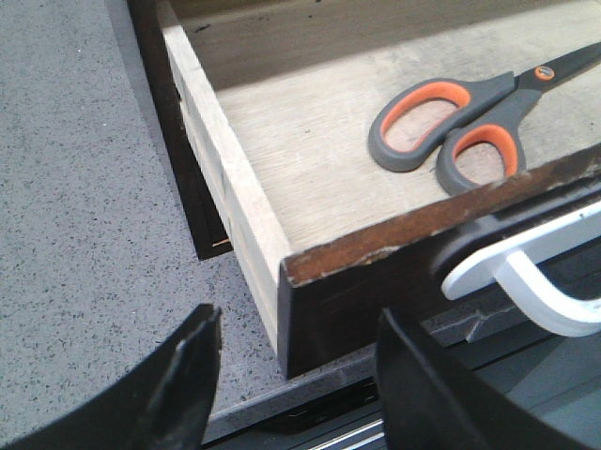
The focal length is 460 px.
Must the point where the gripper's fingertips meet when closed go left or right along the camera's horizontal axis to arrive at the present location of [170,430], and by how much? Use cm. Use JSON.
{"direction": "left", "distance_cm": 2.0}

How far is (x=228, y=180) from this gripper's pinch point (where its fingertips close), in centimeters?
6.7

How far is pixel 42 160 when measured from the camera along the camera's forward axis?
0.40 m

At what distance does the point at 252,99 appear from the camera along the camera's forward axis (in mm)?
269

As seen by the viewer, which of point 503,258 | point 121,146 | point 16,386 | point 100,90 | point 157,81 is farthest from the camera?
point 100,90

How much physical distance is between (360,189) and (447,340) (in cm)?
16.4

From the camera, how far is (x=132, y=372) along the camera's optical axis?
0.262 ft

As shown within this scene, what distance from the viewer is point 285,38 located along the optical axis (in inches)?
12.06

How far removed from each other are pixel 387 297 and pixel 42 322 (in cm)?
25.7

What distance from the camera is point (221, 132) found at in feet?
0.57

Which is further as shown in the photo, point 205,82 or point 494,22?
point 494,22

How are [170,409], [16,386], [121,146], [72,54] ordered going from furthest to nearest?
1. [72,54]
2. [121,146]
3. [16,386]
4. [170,409]

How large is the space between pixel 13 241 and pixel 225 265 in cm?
16.0

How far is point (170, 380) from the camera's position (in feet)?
0.25

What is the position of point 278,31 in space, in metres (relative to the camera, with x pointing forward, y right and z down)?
(0.311, -0.015, -0.117)

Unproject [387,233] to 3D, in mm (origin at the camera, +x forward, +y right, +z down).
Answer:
(126, 23, 8)

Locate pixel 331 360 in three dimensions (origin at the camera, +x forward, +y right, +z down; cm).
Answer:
(17.9, 1.2, 5.9)

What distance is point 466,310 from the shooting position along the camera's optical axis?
0.32m

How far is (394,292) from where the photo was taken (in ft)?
0.48

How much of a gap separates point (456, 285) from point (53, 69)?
0.48 metres

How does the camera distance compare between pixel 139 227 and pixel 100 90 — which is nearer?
pixel 139 227

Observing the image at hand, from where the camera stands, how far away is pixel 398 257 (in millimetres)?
128

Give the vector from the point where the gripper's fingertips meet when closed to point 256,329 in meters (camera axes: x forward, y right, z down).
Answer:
(0.190, -0.029, 0.048)

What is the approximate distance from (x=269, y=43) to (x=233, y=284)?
0.17 metres

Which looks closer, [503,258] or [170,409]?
[170,409]

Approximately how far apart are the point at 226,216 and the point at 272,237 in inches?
2.39

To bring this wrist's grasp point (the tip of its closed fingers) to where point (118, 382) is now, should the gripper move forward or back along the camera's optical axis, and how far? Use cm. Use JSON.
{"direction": "back", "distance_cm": 3.9}
